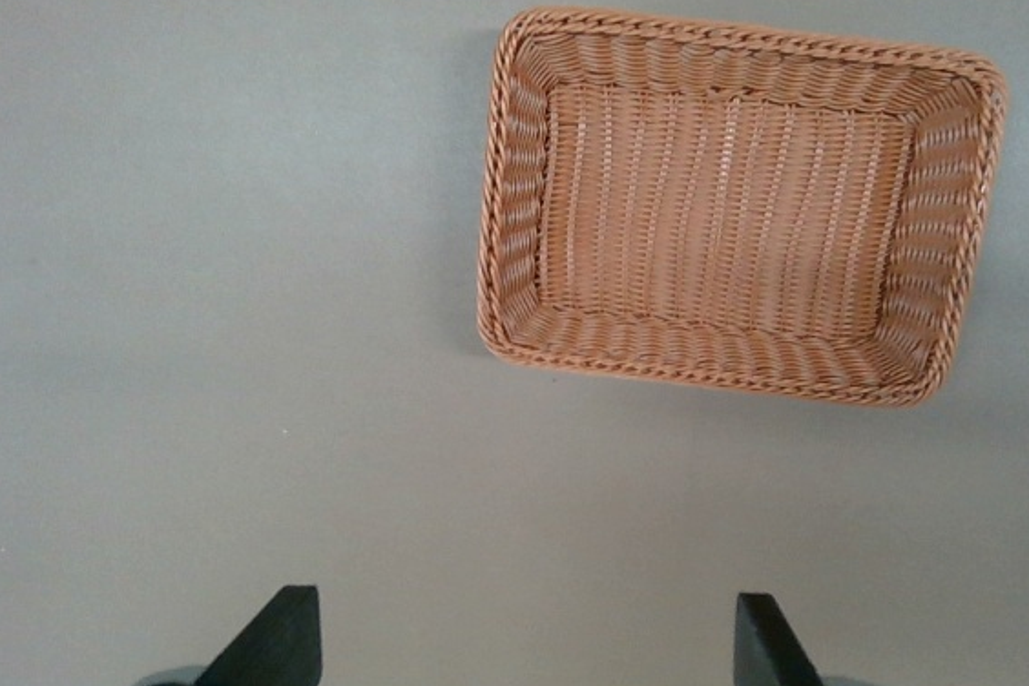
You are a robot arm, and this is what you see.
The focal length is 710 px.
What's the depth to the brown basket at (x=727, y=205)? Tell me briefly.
The range from the camera to the brown basket at (x=727, y=205) is 54.7 cm.

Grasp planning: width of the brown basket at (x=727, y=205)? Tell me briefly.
Side to side, the width of the brown basket at (x=727, y=205) is about 24.3 cm.

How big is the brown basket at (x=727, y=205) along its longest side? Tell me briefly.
The estimate for the length of the brown basket at (x=727, y=205) is 34.5 cm.

